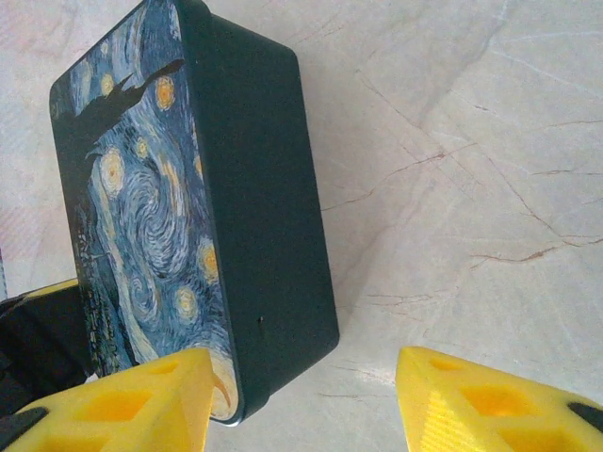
(1) camera to the box at (179, 117) distance pls
Round it. Reply in plain English.
Solution: Along the camera's viewing axis, the box at (179, 117) is 0.14 m out.
(2) Is the gripper to the left of the box at (179, 117) in the image?
Solution: No.
(3) in gripper-cam coordinates, is the box at (179, 117) an up move or a down move? Reply in plain English.
Solution: In the camera picture, the jaws need to travel toward the box at (179, 117) by going up.
